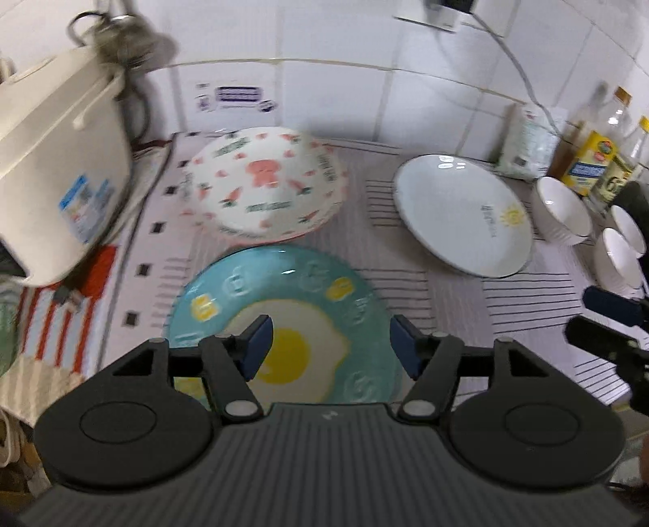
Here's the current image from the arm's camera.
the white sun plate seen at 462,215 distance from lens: 0.361 m.
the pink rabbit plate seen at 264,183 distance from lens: 0.365 m.
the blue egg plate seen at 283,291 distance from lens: 0.279 m.
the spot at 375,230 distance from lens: 0.348 m.
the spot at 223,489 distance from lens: 0.036 m.
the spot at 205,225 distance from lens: 0.302 m.
